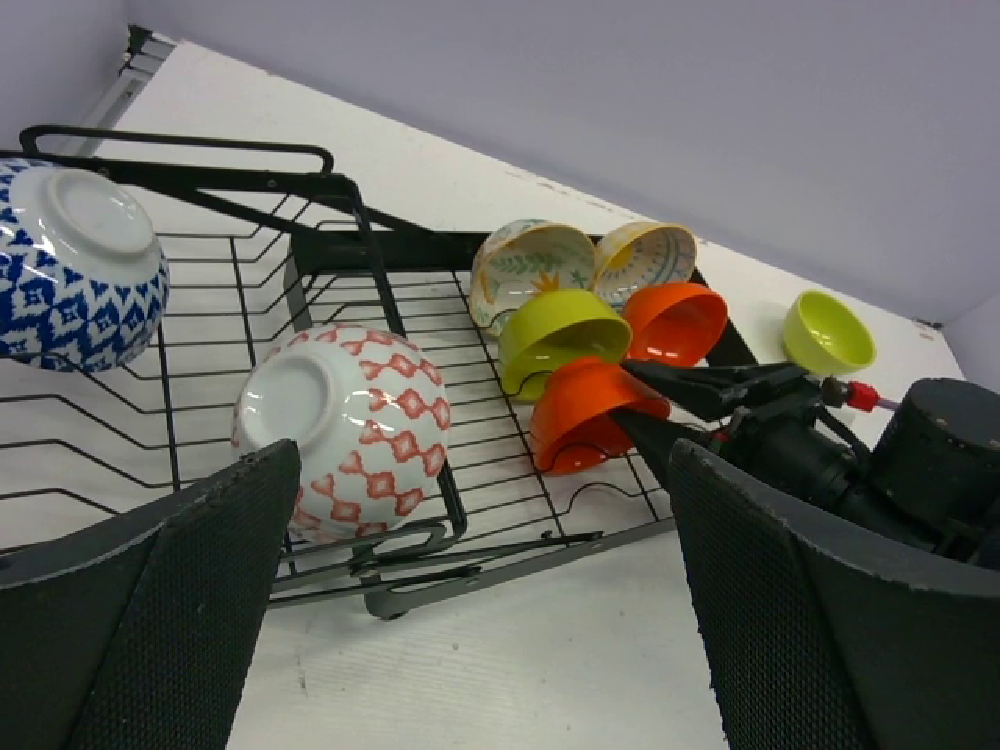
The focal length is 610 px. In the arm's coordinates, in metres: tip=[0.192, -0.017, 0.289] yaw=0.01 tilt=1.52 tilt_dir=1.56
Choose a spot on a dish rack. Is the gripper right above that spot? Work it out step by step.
Dish rack: pixel (258, 253)
Spot straight below the gripper: (312, 701)
Gap right in the picture ≈ -0.110 m
Gap up in the picture ≈ 0.322 m
Picture right, in the arm's axes = (cos(yaw), sin(yaw)) = (cos(0.01), sin(0.01)) = (1.000, 0.010)
Picture up, in the arm's axes = (-sin(yaw), cos(yaw)) = (-0.010, 1.000)
Move = gap right × picture right + gap up × picture up = -0.110 × (1.000, 0.010) + 0.322 × (-0.010, 1.000) = (-0.113, 0.321) m
New position = tip + move = (0.192, -0.017) + (-0.113, 0.321) = (0.079, 0.304) m
Distance to move = √((-0.113)² + 0.321²) = 0.340 m
Lined up (within 0.02 m)? 0.340 ≥ 0.02, so no
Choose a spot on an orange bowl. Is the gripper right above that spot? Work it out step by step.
Orange bowl: pixel (574, 391)
Spot straight below the gripper: (312, 701)
Gap right in the picture ≈ 0.131 m
Gap up in the picture ≈ 0.191 m
Picture right, in the arm's axes = (cos(yaw), sin(yaw)) = (cos(0.01), sin(0.01)) = (1.000, 0.010)
Picture up, in the arm's axes = (-sin(yaw), cos(yaw)) = (-0.010, 1.000)
Move = gap right × picture right + gap up × picture up = 0.131 × (1.000, 0.010) + 0.191 × (-0.010, 1.000) = (0.129, 0.192) m
New position = tip + move = (0.192, -0.017) + (0.129, 0.192) = (0.321, 0.175) m
Distance to move = √(0.129² + 0.192²) = 0.231 m
Lined up (within 0.02 m)? 0.231 ≥ 0.02, so no
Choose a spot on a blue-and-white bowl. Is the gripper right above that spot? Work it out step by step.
Blue-and-white bowl: pixel (85, 277)
Spot straight below the gripper: (312, 701)
Gap right in the picture ≈ -0.150 m
Gap up in the picture ≈ 0.134 m
Picture right, in the arm's axes = (cos(yaw), sin(yaw)) = (cos(0.01), sin(0.01)) = (1.000, 0.010)
Picture up, in the arm's axes = (-sin(yaw), cos(yaw)) = (-0.010, 1.000)
Move = gap right × picture right + gap up × picture up = -0.150 × (1.000, 0.010) + 0.134 × (-0.010, 1.000) = (-0.151, 0.133) m
New position = tip + move = (0.192, -0.017) + (-0.151, 0.133) = (0.041, 0.116) m
Distance to move = √((-0.151)² + 0.133²) = 0.201 m
Lined up (within 0.02 m)? 0.201 ≥ 0.02, so no
